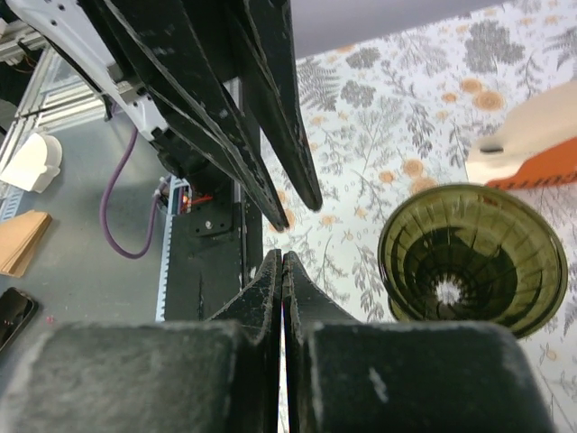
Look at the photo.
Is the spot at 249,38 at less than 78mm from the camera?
No.

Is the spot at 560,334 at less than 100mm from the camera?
No.

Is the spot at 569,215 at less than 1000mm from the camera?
Yes.

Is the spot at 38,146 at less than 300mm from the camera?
No.

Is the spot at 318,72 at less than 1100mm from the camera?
Yes.

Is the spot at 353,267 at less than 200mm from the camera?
No.

